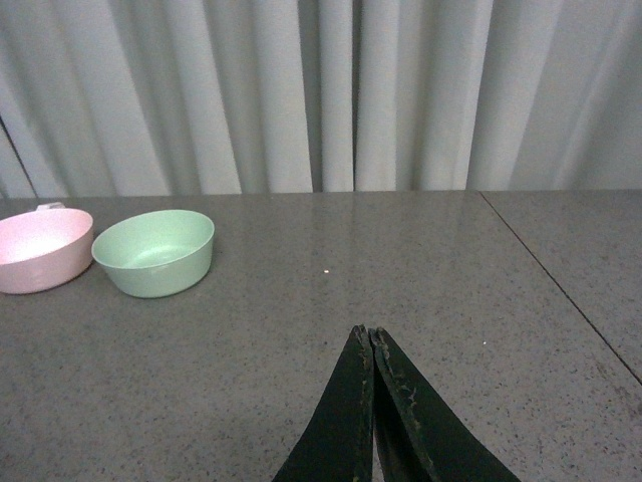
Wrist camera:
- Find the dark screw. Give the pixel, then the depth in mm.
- I'd need a view that shows the dark screw, and this one doesn't.
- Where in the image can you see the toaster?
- No toaster in view, so I can't say.
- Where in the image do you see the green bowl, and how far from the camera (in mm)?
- (153, 252), 456 mm
